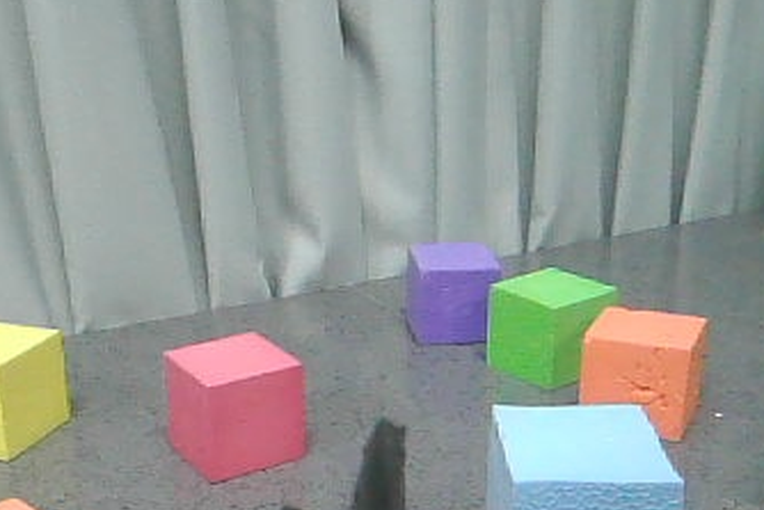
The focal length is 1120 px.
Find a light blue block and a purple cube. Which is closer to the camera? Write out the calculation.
Light blue block: pixel (582, 479), depth ≈ 38.9 cm
Purple cube: pixel (451, 275), depth ≈ 80.0 cm
Depths: 38.9 < 80.0
Closer: light blue block
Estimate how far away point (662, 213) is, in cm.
111.1
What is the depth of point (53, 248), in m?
0.824
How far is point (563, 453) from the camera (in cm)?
40.7
